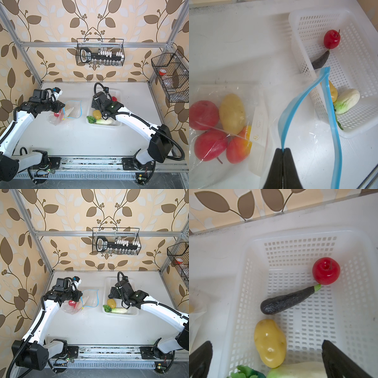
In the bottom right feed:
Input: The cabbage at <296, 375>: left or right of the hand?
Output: Right
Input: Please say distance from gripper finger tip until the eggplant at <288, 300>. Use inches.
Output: 7.1 inches
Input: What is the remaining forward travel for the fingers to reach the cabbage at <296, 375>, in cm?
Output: 4.8 centimetres
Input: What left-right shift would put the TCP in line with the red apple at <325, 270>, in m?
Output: Right 0.136 metres
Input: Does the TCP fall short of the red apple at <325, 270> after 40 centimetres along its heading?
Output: Nope
